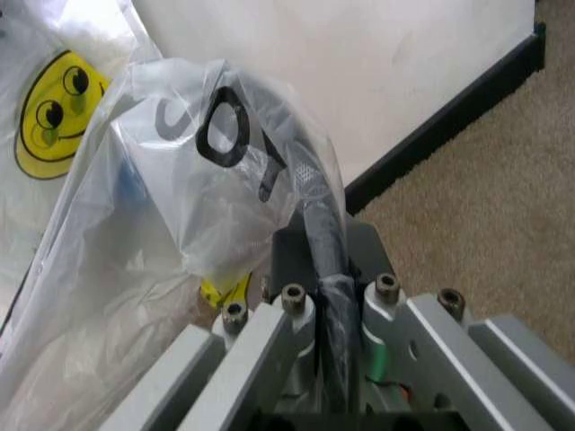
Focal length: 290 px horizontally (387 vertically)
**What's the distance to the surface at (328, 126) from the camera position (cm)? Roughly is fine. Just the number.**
41

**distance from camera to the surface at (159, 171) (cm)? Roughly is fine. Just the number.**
14

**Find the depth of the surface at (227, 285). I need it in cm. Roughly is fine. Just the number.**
15

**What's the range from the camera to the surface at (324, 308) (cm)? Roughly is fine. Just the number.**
9

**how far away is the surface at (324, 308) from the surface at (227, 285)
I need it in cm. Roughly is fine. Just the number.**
7

